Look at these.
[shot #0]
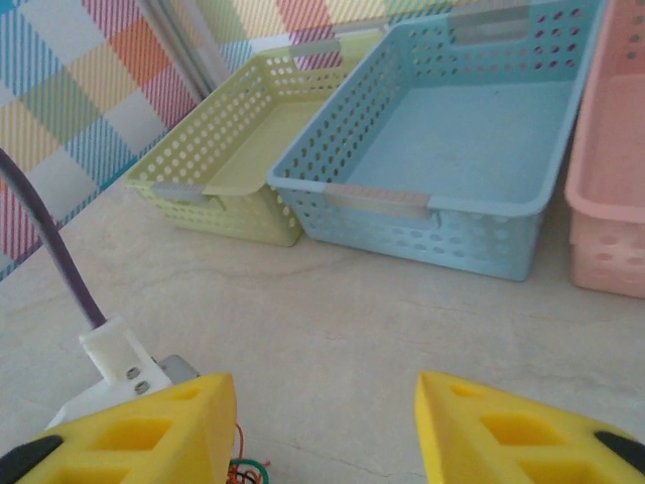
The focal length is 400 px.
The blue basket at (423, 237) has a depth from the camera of 29 cm.
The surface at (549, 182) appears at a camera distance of 23 cm.
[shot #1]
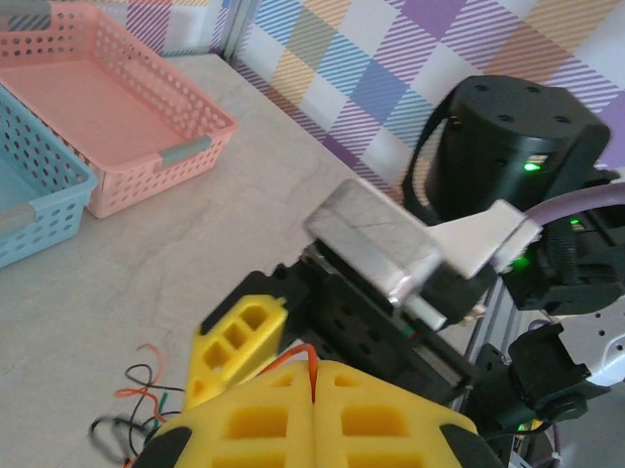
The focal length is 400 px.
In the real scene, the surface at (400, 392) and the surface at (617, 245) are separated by 21 cm, point to point.
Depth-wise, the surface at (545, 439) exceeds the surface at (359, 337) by 34 cm.
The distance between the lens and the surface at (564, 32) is 57 cm.
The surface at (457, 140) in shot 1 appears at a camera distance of 18 cm.
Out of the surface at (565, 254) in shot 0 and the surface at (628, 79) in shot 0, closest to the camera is the surface at (565, 254) in shot 0.
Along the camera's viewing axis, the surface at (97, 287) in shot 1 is 38 cm out.
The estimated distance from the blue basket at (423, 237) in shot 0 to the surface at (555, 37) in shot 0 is 28 cm.
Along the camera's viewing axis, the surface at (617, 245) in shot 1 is 21 cm out.
